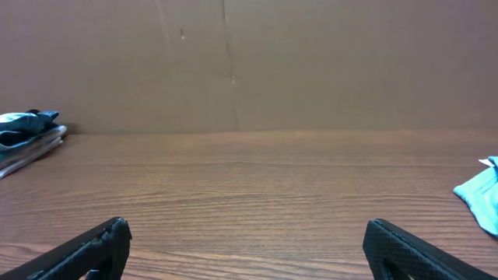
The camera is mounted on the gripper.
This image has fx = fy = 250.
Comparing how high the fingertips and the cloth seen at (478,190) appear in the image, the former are lower.
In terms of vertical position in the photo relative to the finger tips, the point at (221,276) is further down.
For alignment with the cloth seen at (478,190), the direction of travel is right.
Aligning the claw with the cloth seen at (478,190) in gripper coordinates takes 32.8 cm right and 14.4 cm down.
